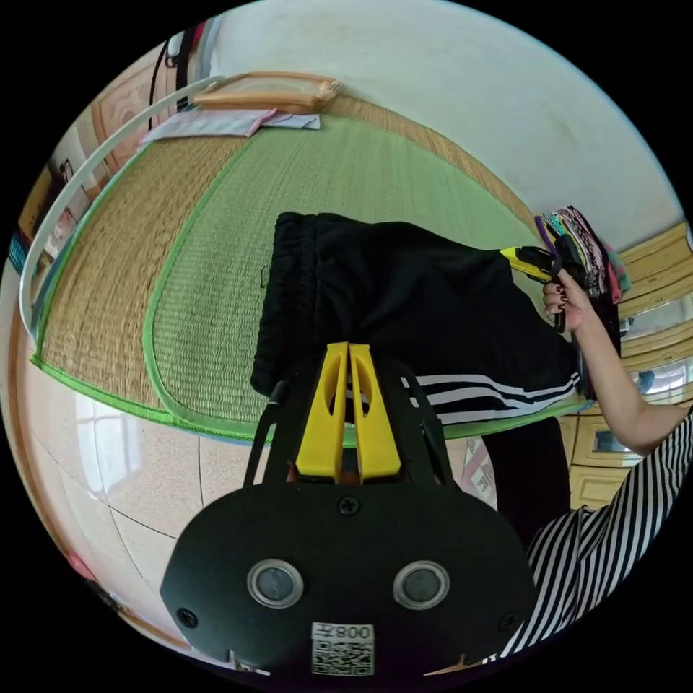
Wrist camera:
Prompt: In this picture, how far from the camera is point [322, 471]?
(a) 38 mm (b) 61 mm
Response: b

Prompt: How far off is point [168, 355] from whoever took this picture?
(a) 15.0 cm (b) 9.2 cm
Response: a

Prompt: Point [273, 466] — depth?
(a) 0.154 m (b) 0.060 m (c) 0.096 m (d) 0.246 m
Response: b

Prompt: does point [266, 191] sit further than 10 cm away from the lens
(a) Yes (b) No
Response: a

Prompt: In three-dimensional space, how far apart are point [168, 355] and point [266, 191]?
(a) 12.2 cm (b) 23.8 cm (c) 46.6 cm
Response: b

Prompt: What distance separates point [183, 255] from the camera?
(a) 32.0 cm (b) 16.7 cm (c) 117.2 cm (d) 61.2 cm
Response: b

